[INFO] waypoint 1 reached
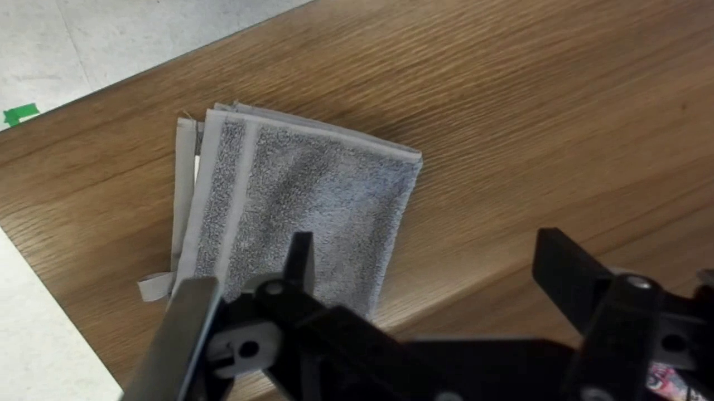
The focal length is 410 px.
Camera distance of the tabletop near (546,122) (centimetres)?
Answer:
approx. 35.1 cm
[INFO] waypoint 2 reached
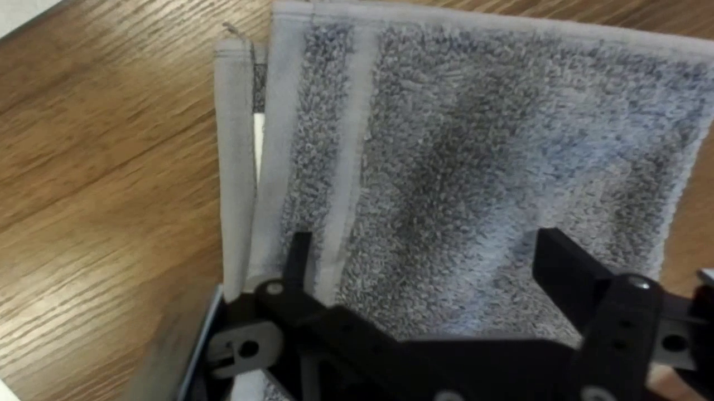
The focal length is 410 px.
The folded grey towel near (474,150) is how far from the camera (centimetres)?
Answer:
approx. 15.4 cm
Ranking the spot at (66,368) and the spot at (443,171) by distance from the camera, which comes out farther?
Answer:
the spot at (66,368)
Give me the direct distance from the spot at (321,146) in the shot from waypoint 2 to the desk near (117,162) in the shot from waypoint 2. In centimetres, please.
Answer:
approx. 8.5 cm
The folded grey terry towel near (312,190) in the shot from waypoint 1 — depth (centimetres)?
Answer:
approx. 30.4 cm
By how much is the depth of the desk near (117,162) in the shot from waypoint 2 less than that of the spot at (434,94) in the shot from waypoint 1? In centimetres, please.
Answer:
16.5 cm
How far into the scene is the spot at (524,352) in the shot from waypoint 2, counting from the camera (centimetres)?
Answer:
approx. 9.0 cm
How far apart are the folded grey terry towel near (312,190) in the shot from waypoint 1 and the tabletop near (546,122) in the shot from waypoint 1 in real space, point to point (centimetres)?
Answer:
approx. 20.9 cm
